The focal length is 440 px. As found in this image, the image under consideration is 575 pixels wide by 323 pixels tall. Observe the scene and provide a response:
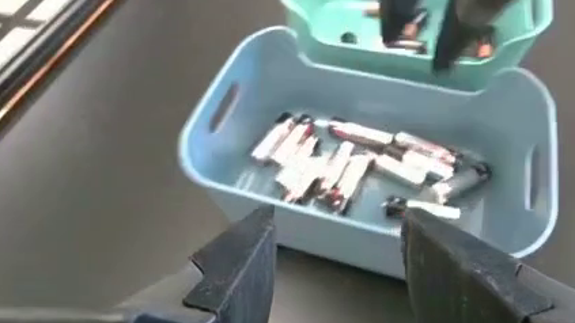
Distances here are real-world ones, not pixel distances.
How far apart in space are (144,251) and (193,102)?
154 mm

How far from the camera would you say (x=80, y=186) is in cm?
36.1

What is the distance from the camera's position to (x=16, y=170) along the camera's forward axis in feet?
1.23

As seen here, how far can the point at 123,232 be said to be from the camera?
332 millimetres

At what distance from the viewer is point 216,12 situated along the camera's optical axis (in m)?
0.50

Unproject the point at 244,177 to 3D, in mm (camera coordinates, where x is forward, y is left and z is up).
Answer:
(348, 34, -12)

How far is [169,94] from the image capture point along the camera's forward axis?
1.394 ft

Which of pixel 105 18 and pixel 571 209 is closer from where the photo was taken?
pixel 571 209

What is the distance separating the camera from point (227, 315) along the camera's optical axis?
0.06 meters

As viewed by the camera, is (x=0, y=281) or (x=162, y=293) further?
(x=0, y=281)

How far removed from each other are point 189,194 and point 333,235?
0.14m

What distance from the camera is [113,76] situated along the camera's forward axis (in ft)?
1.46

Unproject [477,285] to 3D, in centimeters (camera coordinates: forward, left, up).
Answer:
(6.9, -3.0, -2.0)

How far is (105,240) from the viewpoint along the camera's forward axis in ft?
1.08

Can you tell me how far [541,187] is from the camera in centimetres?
23.9

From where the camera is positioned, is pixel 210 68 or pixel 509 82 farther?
pixel 210 68

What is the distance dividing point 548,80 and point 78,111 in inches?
17.49

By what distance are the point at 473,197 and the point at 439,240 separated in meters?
0.26

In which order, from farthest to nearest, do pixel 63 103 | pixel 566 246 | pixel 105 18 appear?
pixel 105 18 > pixel 63 103 > pixel 566 246

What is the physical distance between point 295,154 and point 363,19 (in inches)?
7.90

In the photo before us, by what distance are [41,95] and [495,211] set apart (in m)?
0.42

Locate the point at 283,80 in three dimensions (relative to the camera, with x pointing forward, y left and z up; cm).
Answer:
(35.8, 0.3, 6.6)

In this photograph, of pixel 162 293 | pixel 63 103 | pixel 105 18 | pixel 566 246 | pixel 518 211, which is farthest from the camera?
pixel 105 18
